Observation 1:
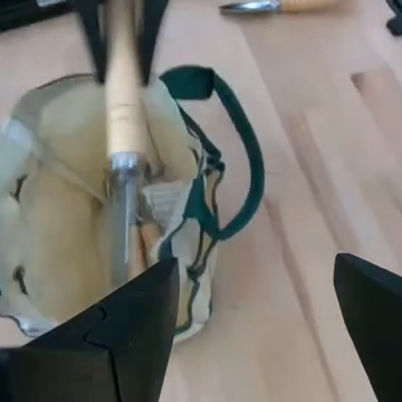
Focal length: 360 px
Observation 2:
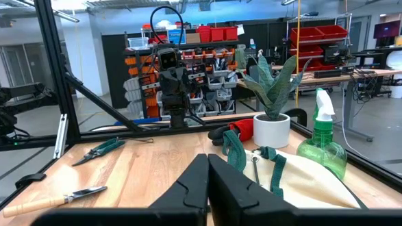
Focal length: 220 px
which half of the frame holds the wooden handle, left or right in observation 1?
Left.
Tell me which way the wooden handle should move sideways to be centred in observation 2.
Right.
